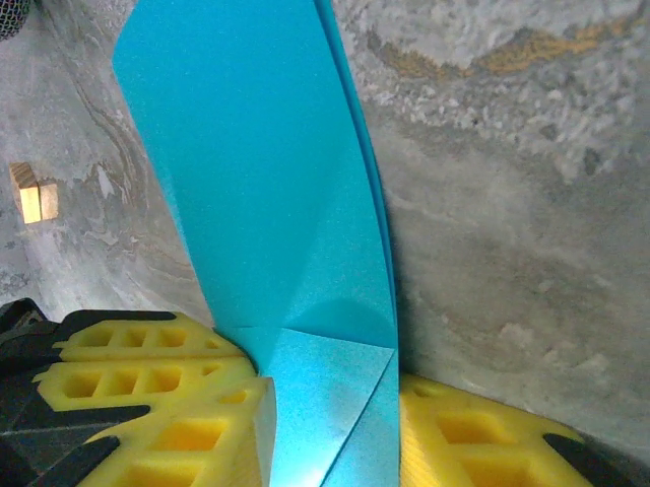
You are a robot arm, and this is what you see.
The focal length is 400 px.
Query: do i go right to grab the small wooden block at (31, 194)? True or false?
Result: false
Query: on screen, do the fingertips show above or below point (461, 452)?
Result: above
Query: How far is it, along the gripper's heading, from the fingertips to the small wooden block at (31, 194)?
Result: about 11.0 in
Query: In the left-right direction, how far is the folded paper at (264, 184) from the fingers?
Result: 0.7 in left
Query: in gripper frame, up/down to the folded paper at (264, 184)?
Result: 1.6 in up
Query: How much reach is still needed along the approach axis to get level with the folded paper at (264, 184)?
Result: about 1.3 in
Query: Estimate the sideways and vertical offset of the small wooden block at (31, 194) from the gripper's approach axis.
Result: 10.7 in left, then 1.6 in down
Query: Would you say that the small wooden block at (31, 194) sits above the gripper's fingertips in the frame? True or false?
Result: true
